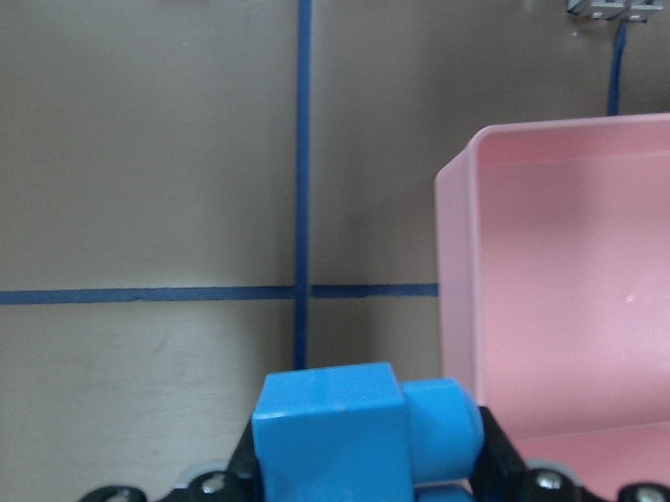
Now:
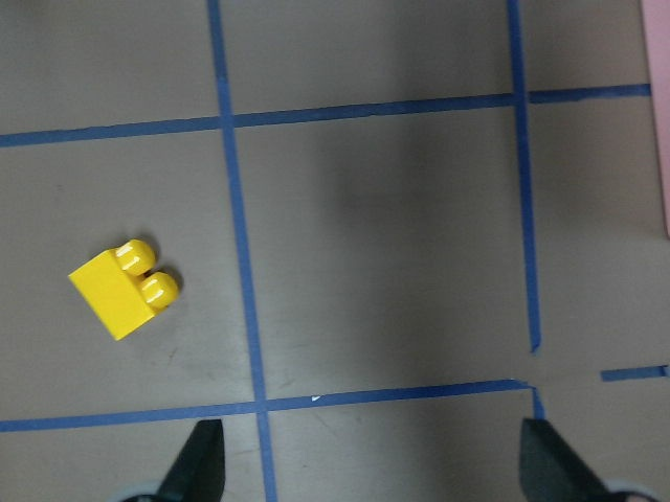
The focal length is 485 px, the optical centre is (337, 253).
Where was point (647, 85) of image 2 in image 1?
[435, 285]
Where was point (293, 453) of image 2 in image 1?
out of view
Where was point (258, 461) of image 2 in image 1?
out of view
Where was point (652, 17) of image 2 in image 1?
[443, 218]
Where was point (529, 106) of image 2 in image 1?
[310, 300]
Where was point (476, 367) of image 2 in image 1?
out of view
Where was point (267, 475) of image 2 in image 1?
out of view
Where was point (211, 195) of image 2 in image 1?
out of view
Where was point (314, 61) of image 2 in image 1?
[78, 237]
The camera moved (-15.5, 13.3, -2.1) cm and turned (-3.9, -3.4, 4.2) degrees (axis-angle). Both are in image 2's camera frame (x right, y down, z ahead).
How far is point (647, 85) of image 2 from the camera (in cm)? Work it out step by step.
Match in image 1: (435, 285)
Lens distortion: small
Corrected for the turn = (435, 285) rotated by (3.9, 3.4, -4.2) degrees = (466, 244)
Parallax in x = 466 - 647 = -181 px
Pixels from centre = 466 - 337 = 129 px
Depth = (focal length * move right - pixels from centre * move ahead) / parallax = (485 * (-15.5) - 129 * (-2.1)) / (-181) = (-7517.5 - (-270.9)) / (-181) = -7246.6 / (-181) = 40.0 cm
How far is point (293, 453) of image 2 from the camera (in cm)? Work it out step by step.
Match in image 1: out of view, so can't triangulate
Estimated depth: about 42.4 cm
